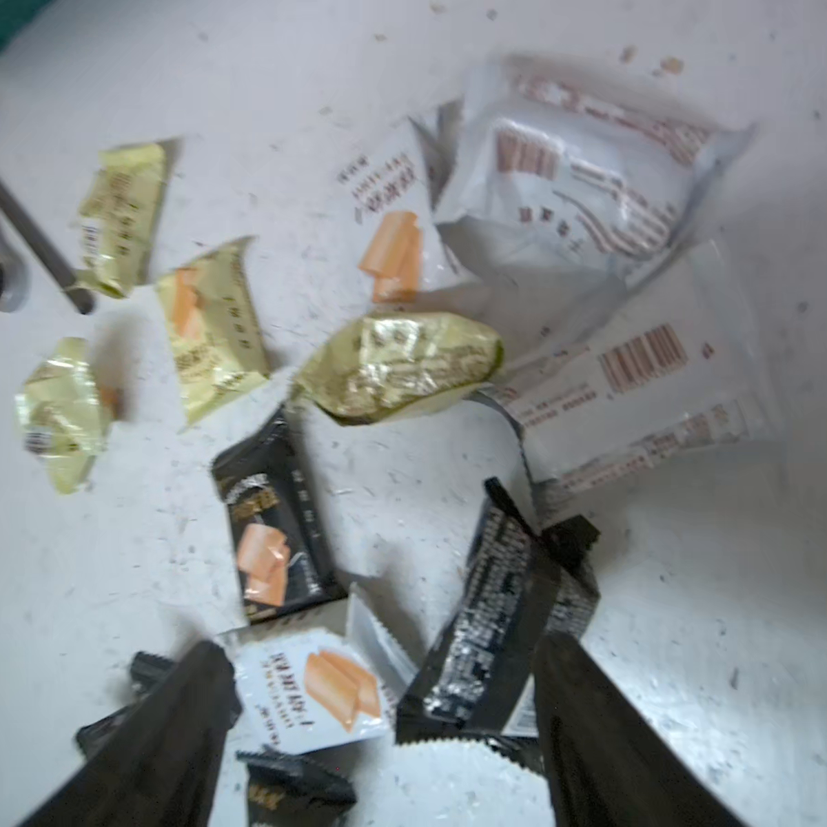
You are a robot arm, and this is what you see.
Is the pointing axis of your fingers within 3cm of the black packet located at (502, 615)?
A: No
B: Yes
A

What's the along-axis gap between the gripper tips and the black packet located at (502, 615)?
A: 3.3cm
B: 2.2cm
A

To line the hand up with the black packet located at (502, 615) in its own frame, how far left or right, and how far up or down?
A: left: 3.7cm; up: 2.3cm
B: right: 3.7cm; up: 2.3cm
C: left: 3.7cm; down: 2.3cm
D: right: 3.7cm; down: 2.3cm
D

